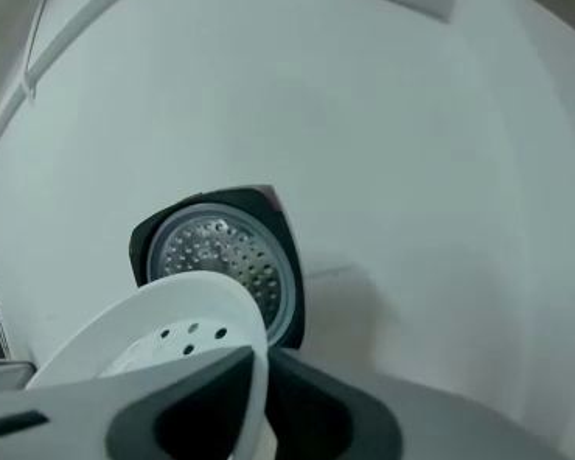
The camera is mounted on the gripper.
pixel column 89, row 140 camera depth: 0.522m
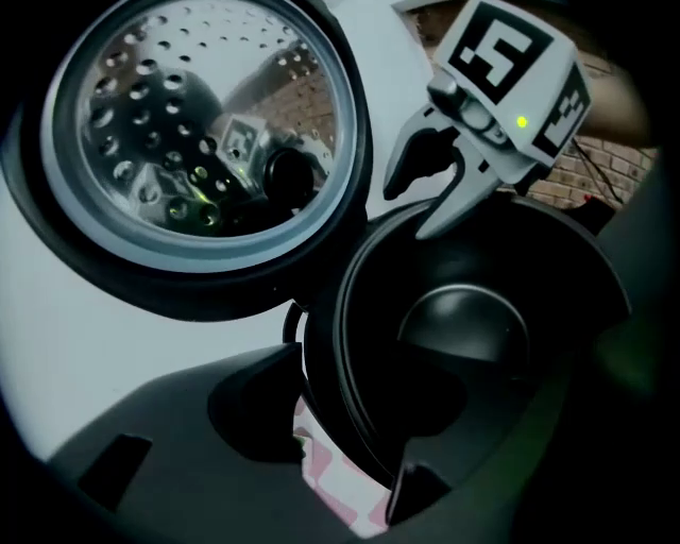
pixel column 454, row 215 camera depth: 0.110m
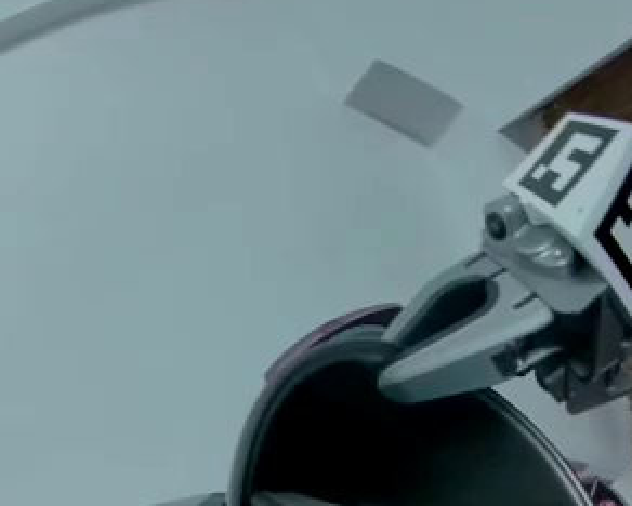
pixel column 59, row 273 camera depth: 0.437m
